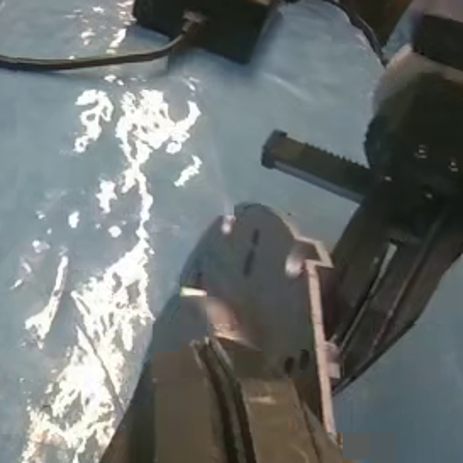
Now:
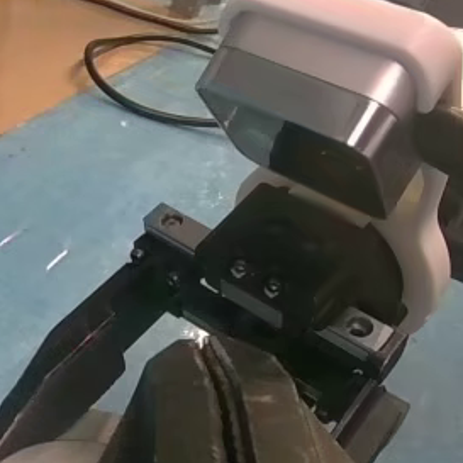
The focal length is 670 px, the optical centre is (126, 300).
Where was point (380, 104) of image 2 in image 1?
moved
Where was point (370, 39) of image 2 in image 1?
moved
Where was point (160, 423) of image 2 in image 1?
on the gripper
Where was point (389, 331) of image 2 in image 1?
moved
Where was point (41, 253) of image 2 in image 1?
out of view
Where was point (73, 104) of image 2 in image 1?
out of view
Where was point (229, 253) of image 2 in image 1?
moved
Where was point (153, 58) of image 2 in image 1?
out of view
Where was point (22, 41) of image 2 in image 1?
out of view
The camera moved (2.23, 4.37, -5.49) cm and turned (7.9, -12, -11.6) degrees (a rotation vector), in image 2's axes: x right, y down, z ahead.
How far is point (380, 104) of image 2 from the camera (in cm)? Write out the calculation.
Match in image 1: it moved, so can't triangulate
Depth ≈ 11.6 cm
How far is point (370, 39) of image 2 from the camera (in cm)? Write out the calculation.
Match in image 1: it moved, so can't triangulate
Depth ≈ 11.6 cm
